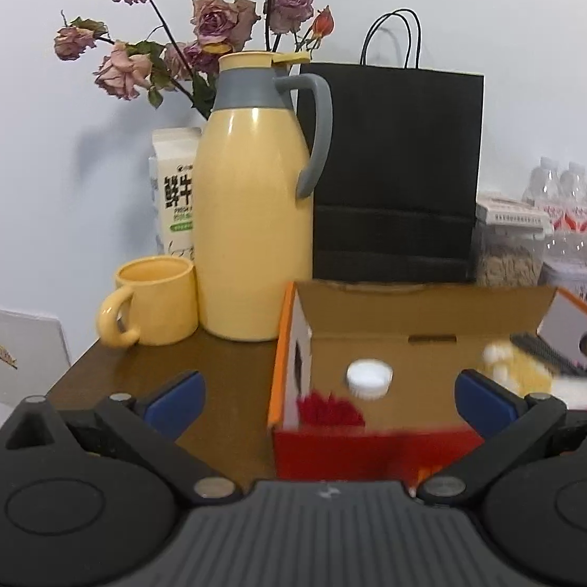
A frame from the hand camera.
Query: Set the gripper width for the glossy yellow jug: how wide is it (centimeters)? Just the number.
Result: 12.8
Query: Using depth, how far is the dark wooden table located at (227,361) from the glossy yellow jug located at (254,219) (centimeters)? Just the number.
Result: 14.9
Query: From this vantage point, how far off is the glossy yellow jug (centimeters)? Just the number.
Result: 38.6
